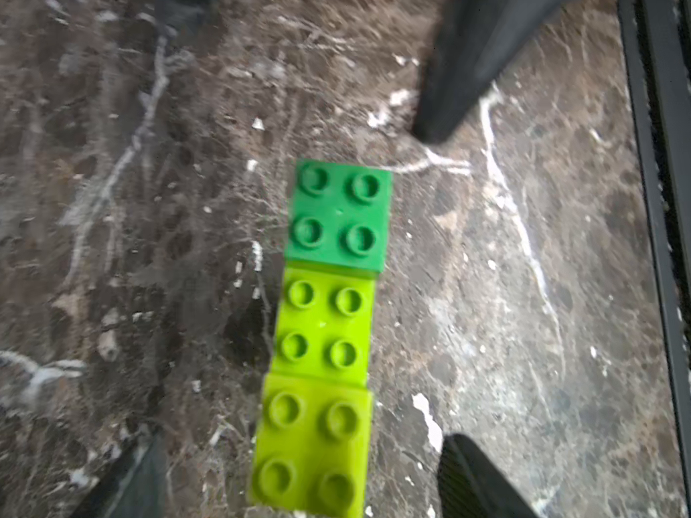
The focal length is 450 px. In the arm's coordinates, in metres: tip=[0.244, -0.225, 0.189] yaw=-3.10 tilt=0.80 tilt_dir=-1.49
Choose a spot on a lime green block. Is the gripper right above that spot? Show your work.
Lime green block: at (315, 416)
Going straight down, the gripper lands at: (298, 433)
Offset right in the image ≈ 0.004 m
Offset up in the image ≈ 0.004 m
Image right, in the arm's axes = (cos(yaw), sin(yaw)) = (cos(-3.10), sin(-3.10)) = (-0.999, -0.042)
Image up, in the arm's axes = (-sin(yaw), cos(yaw)) = (0.042, -0.999)
Move = offset right × image right + offset up × image up = 0.004 × (-0.999, -0.042) + 0.004 × (0.042, -0.999) = (-0.004, -0.004) m
Goal = tip + move = (0.244, -0.225) + (-0.004, -0.004) = (0.240, -0.229) m
Length of the move = √((-0.004)² + (-0.004)²) = 0.006 m
Lined up (within 0.02 m)? 0.006 < 0.02, so yes
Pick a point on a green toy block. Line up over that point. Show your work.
Green toy block: at (341, 196)
Going straight down, the gripper lands at: (298, 433)
Offset right in the image ≈ 0.014 m
Offset up in the image ≈ 0.063 m
Image right, in the arm's axes = (cos(yaw), sin(yaw)) = (cos(-3.10), sin(-3.10)) = (-0.999, -0.042)
Image up, in the arm's axes = (-sin(yaw), cos(yaw)) = (0.042, -0.999)
Move = offset right × image right + offset up × image up = 0.014 × (-0.999, -0.042) + 0.063 × (0.042, -0.999) = (-0.011, -0.064) m
Goal = tip + move = (0.244, -0.225) + (-0.011, -0.064) = (0.233, -0.289) m
Length of the move = √((-0.011)² + (-0.064)²) = 0.065 m
Lined up before the move (within 0.02 m)? 0.065 ≥ 0.02, so no
